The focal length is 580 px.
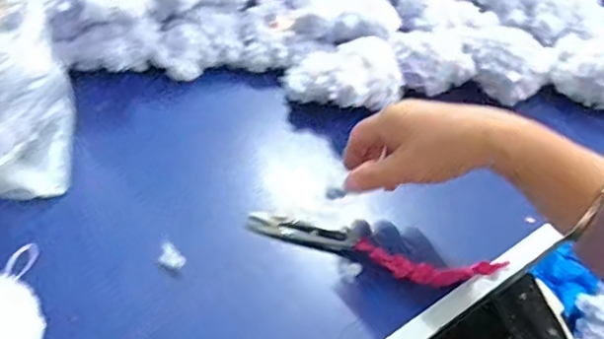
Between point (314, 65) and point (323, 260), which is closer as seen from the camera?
point (323, 260)

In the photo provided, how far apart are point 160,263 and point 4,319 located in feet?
0.432

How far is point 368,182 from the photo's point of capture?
1.559 feet

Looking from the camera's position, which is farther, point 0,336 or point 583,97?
point 583,97

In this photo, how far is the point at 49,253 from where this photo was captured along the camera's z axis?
49.0 cm

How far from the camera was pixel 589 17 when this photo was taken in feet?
2.447

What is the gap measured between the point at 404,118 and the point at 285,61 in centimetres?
28.7

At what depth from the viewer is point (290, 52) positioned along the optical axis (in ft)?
2.302

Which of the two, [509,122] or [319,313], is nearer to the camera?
[509,122]

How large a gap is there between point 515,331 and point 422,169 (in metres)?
0.210

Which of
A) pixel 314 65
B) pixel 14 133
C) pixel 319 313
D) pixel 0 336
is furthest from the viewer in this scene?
pixel 314 65

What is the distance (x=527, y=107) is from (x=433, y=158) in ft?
1.000

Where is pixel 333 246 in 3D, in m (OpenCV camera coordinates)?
(0.027, 0.068, 0.506)

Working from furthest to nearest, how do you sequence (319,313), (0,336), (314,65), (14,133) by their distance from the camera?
(314,65) → (14,133) → (319,313) → (0,336)

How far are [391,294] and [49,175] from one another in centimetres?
34.4

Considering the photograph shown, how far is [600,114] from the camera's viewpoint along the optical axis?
0.667 m

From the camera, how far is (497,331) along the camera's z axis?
0.549 metres

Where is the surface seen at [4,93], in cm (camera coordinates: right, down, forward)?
(-27.0, -7.0, 52.7)

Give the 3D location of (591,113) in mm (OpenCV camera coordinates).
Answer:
(336, -65, 674)

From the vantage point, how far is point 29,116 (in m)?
0.557

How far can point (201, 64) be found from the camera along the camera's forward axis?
710 millimetres

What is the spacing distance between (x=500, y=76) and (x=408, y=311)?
32.2 cm

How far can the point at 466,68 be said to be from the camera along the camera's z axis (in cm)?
66.6
